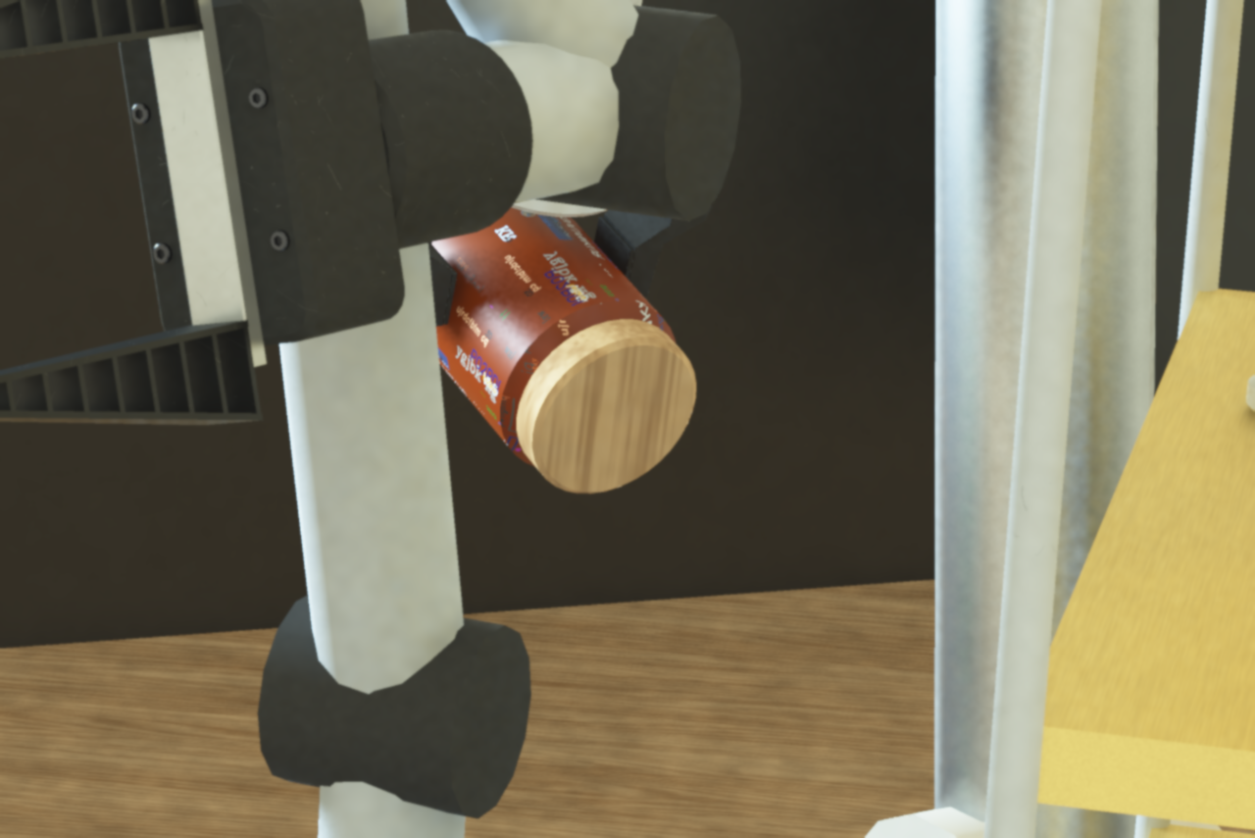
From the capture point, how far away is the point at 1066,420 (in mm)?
760

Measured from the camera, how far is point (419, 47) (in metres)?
1.054

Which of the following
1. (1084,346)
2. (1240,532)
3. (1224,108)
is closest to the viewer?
(1240,532)

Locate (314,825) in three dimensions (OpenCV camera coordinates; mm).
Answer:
(-303, 393, 4059)

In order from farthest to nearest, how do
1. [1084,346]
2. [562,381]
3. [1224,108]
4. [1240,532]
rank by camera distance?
[562,381], [1084,346], [1224,108], [1240,532]

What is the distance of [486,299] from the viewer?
1.405 metres

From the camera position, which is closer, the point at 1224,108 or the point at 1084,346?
the point at 1224,108

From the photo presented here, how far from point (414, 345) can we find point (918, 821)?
213mm

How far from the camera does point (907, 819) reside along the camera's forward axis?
1219mm

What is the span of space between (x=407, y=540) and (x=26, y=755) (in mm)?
3115

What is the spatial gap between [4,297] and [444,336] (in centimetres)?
305.9

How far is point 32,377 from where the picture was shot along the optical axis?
0.942 meters

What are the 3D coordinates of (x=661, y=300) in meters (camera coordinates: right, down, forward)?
(0.038, -0.132, 4.705)

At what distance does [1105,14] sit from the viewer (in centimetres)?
116.9

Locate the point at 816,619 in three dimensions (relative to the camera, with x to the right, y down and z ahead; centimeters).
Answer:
(21.4, 22.7, 476.3)

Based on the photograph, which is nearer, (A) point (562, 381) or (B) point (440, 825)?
(B) point (440, 825)

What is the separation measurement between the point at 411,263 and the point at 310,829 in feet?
9.744

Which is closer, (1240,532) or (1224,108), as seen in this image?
(1240,532)

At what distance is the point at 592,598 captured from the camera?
4.772 m

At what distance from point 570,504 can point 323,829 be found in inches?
138.68

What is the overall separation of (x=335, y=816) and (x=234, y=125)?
0.273 meters

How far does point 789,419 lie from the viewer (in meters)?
4.805

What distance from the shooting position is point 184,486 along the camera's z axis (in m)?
4.552
